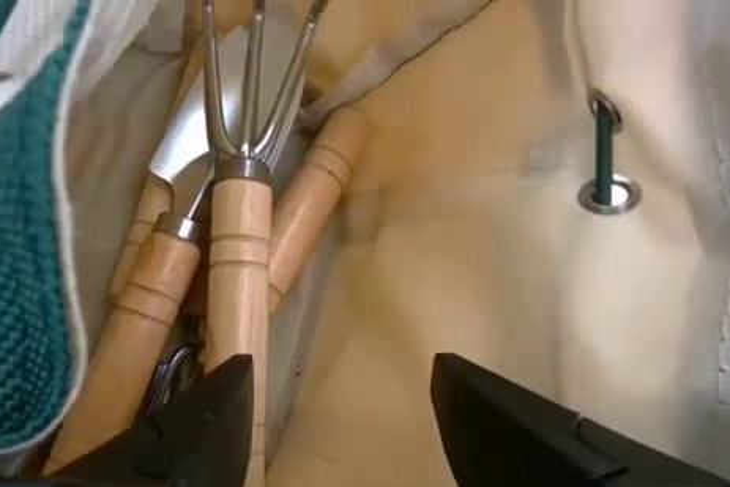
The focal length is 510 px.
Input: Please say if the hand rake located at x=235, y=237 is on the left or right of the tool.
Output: left
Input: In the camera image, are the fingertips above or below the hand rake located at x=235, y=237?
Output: below
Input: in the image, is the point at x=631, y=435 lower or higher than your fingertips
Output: lower
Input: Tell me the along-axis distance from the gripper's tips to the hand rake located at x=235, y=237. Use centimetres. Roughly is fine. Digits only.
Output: 2
